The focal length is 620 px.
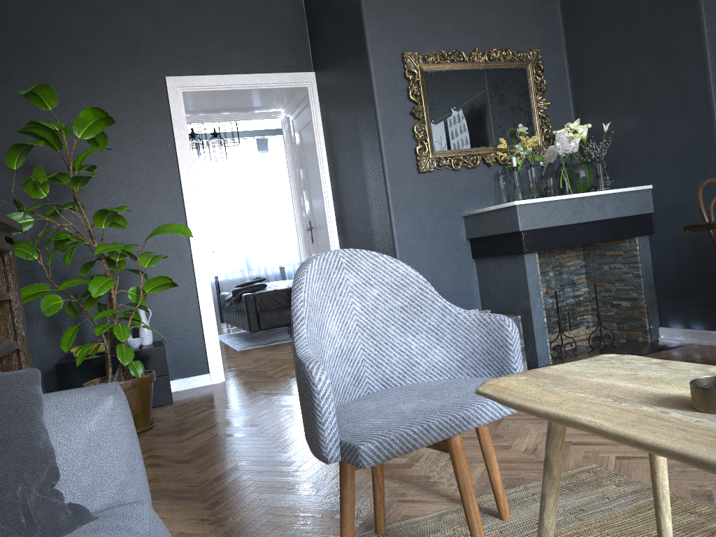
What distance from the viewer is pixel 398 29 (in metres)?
3.94

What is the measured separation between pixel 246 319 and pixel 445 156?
3.30 meters

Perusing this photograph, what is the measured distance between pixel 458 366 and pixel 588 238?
7.49 feet

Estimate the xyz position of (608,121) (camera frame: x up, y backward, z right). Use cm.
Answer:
(103, -408, 165)

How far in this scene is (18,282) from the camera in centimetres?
297

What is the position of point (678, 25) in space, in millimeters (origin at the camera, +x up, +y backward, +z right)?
(1424, -3491, 1805)

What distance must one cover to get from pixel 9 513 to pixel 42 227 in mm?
3804

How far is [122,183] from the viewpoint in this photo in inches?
175

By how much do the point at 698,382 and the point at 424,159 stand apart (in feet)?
10.9

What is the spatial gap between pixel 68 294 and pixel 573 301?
3229mm

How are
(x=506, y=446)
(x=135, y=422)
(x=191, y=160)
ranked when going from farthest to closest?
(x=191, y=160) → (x=135, y=422) → (x=506, y=446)

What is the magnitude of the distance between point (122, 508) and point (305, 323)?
59cm

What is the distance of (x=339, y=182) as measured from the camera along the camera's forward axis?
4714 mm

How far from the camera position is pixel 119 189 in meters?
4.43

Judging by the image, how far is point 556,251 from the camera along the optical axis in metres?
4.27

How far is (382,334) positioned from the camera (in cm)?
175

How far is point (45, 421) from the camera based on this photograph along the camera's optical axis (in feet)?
3.71

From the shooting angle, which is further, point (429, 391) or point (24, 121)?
point (24, 121)

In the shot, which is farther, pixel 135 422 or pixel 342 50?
pixel 342 50

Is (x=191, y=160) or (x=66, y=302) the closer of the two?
(x=66, y=302)

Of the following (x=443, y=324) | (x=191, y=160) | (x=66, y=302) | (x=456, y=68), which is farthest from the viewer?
(x=191, y=160)

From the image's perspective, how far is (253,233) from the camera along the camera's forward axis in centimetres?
926

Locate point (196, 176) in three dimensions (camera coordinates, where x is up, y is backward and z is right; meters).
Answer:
(1.49, -9.05, -2.35)
